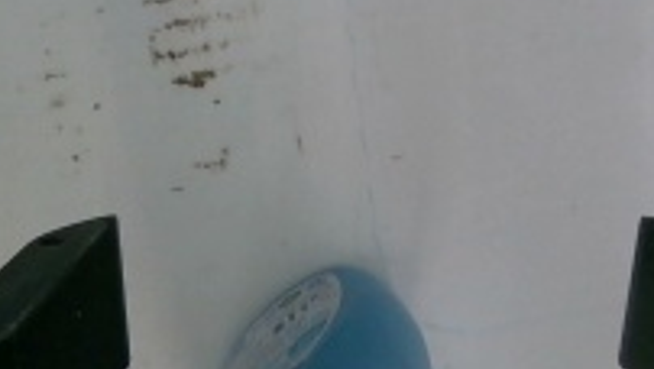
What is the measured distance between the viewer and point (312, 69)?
0.914 ft

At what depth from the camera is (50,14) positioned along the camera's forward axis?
0.892ft

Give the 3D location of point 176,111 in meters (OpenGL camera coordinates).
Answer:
(-0.059, 0.028, -0.277)

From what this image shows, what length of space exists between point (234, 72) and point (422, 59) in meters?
0.074

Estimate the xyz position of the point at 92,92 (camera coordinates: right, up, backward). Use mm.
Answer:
(-92, 36, -275)

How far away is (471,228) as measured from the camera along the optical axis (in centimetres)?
28.6

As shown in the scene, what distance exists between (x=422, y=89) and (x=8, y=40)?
16.2 centimetres

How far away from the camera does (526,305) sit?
289 mm

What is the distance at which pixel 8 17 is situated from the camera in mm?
271

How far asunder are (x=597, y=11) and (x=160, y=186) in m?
0.186

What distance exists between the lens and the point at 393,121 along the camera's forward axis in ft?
0.924

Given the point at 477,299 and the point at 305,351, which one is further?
the point at 477,299

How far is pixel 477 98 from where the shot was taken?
0.283m

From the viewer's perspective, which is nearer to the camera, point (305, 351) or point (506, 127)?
point (305, 351)

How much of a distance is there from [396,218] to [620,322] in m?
0.103

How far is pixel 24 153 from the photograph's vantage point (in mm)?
275

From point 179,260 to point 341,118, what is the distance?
86 mm

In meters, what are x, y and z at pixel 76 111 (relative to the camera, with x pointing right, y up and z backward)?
(-0.098, 0.028, -0.275)

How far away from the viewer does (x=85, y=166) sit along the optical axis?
276 mm

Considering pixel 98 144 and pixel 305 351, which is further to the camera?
pixel 98 144

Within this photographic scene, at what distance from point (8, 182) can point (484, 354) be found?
20.4 centimetres
